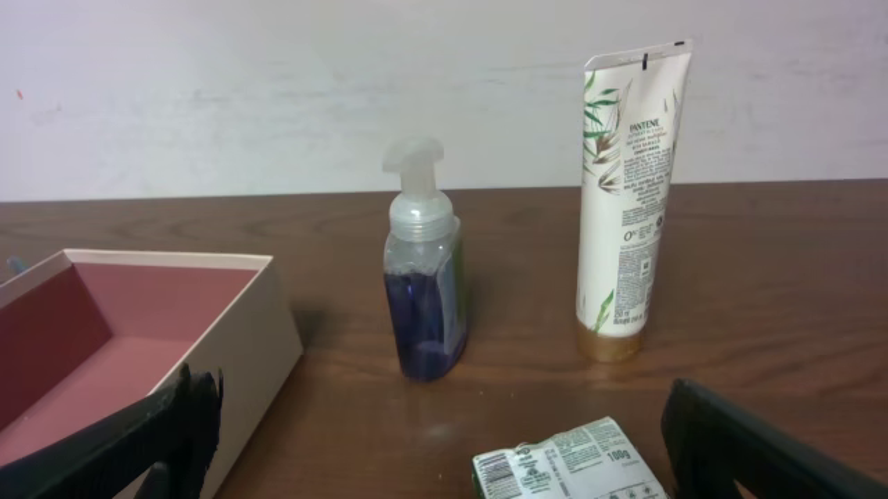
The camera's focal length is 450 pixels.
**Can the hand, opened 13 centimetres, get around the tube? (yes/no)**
Yes

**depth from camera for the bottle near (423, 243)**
Depth: 28.4 centimetres.

